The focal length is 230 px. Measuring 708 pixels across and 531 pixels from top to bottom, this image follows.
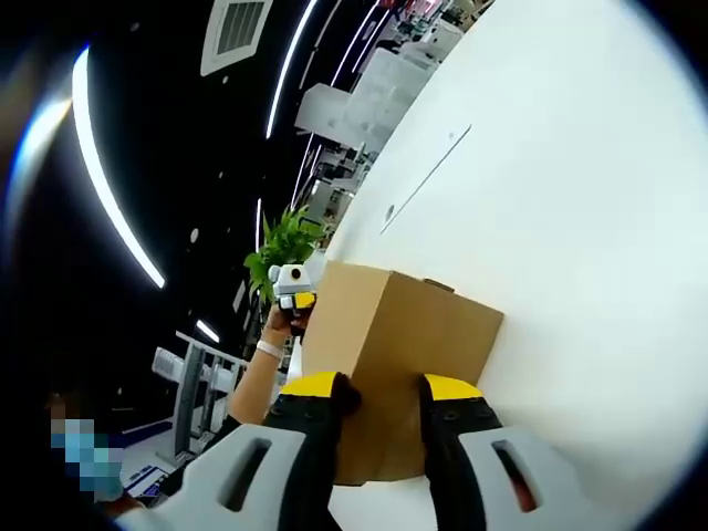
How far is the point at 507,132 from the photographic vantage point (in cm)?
16.3

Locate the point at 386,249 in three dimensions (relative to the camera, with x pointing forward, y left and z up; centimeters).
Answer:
(37.7, -2.6, 3.3)

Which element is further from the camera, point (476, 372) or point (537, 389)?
point (476, 372)

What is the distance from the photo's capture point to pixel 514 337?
0.371 feet

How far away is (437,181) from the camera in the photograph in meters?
0.277

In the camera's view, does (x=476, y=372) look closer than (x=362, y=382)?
No

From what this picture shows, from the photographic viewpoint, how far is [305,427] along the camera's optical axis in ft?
0.207

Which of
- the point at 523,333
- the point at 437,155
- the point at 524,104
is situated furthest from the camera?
the point at 437,155

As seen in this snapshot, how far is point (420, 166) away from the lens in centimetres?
35.0

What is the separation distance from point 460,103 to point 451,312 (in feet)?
1.091

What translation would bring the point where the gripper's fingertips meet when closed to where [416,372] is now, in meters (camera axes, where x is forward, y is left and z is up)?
(-0.019, -0.012, 0.003)

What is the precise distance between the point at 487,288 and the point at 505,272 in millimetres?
18

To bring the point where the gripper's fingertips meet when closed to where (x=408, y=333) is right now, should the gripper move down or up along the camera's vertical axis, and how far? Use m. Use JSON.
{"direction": "up", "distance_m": 0.025}

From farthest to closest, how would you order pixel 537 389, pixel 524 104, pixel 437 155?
pixel 437 155 → pixel 524 104 → pixel 537 389

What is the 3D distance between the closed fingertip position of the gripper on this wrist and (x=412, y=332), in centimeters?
3.3

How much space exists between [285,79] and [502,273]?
4.775m

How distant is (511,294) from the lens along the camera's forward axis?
4.98 inches

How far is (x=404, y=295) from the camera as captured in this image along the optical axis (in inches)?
4.21

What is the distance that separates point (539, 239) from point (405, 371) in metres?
0.111

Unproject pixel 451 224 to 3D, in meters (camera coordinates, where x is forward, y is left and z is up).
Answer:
(0.220, -0.081, 0.046)

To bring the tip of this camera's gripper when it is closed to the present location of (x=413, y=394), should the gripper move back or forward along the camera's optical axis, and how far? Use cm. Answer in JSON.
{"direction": "back", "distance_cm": 1.9}

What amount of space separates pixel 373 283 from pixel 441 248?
0.129m

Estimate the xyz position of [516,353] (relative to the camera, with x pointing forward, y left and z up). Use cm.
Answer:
(10.8, -8.3, -4.8)

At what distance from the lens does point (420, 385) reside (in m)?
0.105

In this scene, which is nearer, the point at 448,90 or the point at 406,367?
the point at 406,367

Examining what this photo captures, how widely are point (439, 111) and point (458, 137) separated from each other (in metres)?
0.153

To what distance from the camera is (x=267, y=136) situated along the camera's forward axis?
141.87 inches
